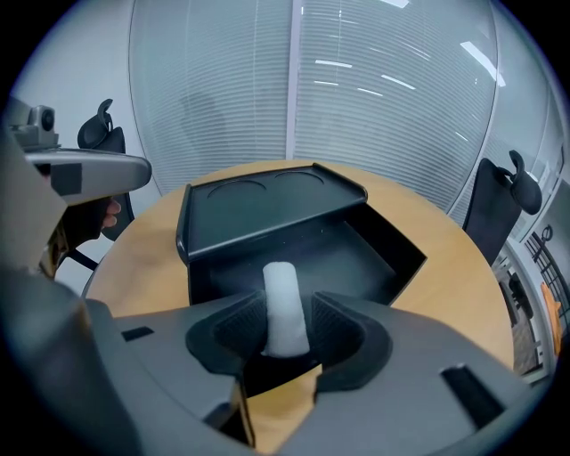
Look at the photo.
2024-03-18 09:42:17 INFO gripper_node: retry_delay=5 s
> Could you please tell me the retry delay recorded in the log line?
The retry delay recorded is 5 s.
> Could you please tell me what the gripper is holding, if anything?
The gripper is holding a white, roughly cylindrical object between its jaws.
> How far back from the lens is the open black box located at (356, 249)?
18.9 centimeters
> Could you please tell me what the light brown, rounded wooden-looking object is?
A round table
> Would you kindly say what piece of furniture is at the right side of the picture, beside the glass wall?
A black office chair
